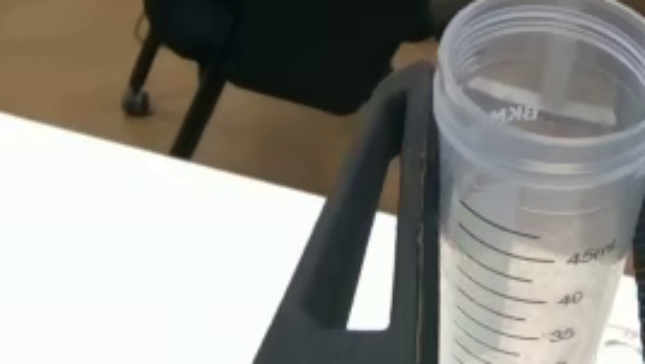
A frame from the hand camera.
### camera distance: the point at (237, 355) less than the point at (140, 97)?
Yes.

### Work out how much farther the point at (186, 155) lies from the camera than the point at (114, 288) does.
77.2 centimetres.

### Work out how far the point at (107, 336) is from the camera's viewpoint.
39.7 centimetres.

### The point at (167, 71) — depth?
186.8 centimetres.

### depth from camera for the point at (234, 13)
106.3 centimetres.

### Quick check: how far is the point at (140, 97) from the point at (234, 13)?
69.9 centimetres.

